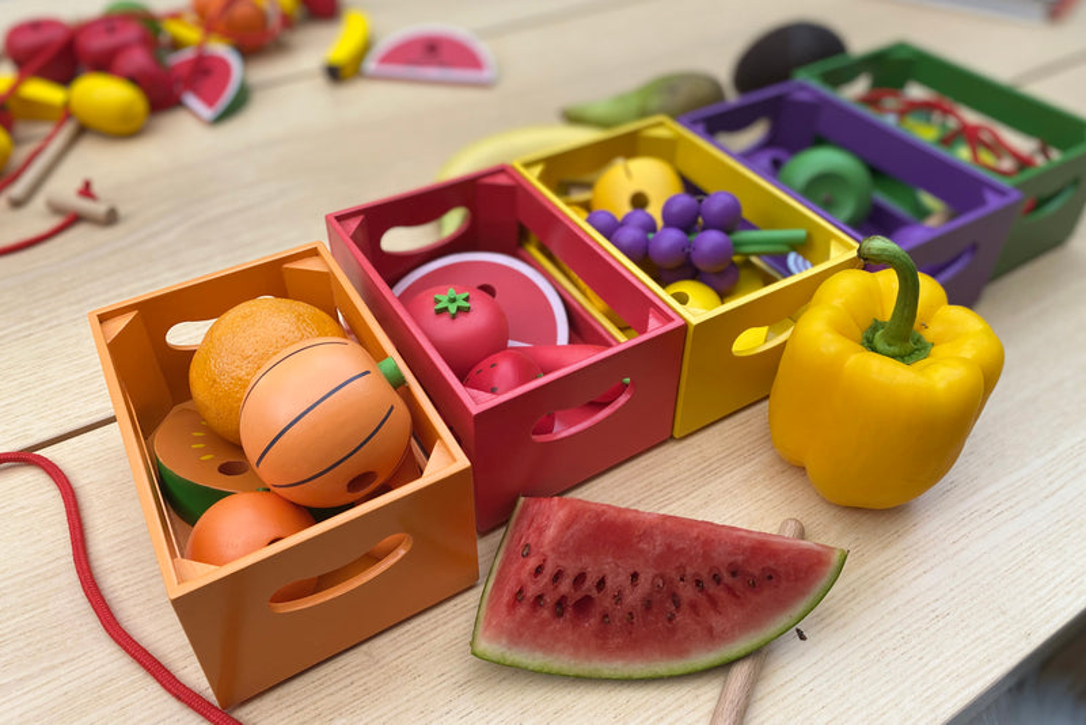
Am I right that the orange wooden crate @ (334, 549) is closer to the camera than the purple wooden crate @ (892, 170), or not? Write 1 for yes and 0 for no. 1
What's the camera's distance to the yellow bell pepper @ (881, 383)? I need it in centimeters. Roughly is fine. Approximately 40 centimeters
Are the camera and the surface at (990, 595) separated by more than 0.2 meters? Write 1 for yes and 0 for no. 1
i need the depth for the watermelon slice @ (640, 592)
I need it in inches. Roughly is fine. Approximately 16 inches
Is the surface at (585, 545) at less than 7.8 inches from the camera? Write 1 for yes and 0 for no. 0
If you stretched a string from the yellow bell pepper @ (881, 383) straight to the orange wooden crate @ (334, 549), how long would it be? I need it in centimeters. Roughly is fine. Approximately 20 centimeters
